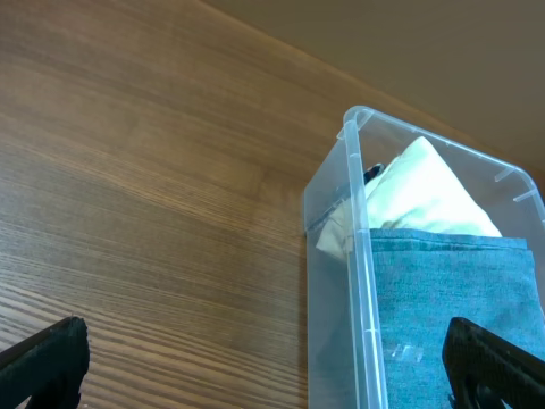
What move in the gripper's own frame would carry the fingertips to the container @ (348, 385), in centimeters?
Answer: right: 6.4, down: 18.8, forward: 13.0
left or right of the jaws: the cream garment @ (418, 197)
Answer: right
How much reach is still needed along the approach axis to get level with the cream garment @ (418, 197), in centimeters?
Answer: 24.8
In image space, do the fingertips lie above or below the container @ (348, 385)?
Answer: above
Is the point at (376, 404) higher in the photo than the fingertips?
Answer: no
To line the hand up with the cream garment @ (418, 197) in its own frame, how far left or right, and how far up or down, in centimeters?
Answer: right: 14.2, down: 7.5
